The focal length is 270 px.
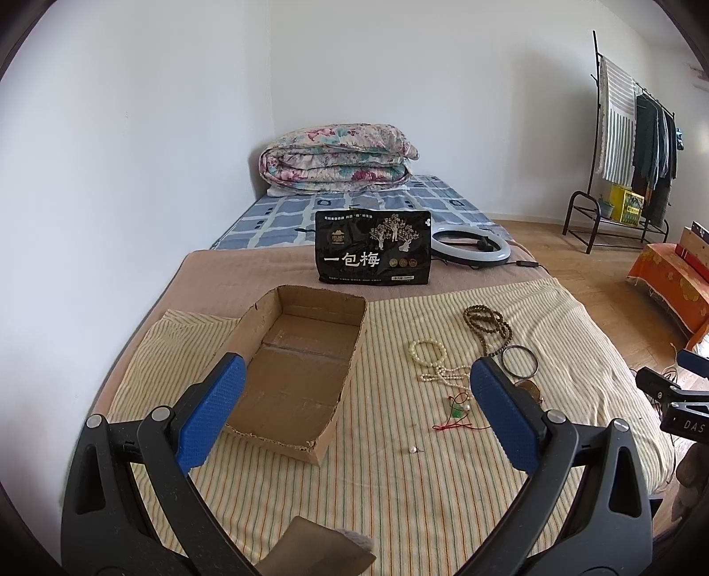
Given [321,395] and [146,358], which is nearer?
[321,395]

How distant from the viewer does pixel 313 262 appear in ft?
2.135

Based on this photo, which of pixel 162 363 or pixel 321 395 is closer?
pixel 321 395

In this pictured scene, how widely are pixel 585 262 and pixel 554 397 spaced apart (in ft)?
5.125

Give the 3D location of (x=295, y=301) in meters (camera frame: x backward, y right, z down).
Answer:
(-0.465, -0.104, 0.038)

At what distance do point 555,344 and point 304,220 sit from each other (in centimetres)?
83.8

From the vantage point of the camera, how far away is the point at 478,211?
41.22 inches

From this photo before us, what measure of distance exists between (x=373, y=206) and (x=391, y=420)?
89.3 cm

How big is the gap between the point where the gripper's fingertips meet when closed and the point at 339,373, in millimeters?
258

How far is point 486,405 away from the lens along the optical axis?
3.52 inches

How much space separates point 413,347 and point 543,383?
8.81 inches

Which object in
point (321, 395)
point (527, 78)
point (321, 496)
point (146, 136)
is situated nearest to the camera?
point (321, 496)

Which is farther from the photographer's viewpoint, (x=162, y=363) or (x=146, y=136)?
(x=146, y=136)

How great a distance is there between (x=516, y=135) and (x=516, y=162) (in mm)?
205

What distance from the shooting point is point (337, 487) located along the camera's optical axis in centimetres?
23.4

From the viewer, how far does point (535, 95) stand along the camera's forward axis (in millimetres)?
1301

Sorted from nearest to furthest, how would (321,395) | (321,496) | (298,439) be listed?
(321,496)
(298,439)
(321,395)

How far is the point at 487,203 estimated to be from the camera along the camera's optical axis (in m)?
1.781

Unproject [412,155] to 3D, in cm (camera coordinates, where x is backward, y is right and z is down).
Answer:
(-117.8, 27.0, -58.3)

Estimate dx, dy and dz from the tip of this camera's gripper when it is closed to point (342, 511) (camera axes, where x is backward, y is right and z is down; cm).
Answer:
(-7.9, -1.4, 20.9)

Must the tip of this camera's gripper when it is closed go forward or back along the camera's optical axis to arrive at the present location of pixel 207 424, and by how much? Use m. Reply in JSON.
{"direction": "back", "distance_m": 0.056}

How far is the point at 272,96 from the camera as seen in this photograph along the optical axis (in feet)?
4.468

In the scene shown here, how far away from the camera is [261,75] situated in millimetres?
1116

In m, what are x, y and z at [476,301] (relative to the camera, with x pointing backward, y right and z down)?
(-0.503, 0.239, 0.045)

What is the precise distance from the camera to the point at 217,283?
57.7 centimetres

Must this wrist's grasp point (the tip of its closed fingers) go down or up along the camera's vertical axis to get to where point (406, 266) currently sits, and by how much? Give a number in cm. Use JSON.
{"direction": "up", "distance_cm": 6.0}

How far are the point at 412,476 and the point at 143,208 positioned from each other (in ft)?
2.299
